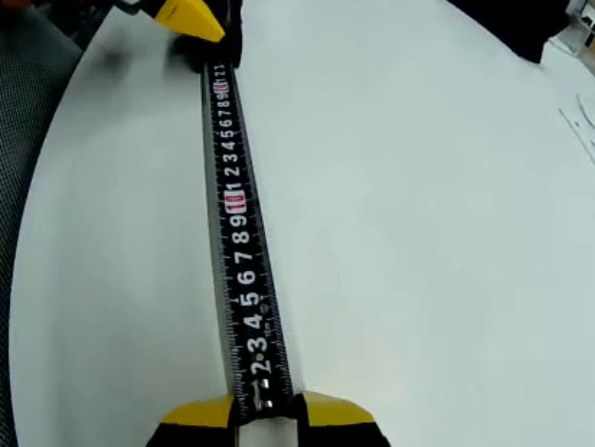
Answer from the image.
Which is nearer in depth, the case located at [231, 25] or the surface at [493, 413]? The surface at [493, 413] is nearer.
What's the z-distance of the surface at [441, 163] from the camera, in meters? It's about 0.192 m away.
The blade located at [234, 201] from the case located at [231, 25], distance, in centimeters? Roughly 14.3 cm.
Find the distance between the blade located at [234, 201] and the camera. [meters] I'd say 0.150 m.
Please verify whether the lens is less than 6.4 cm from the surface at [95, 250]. No.
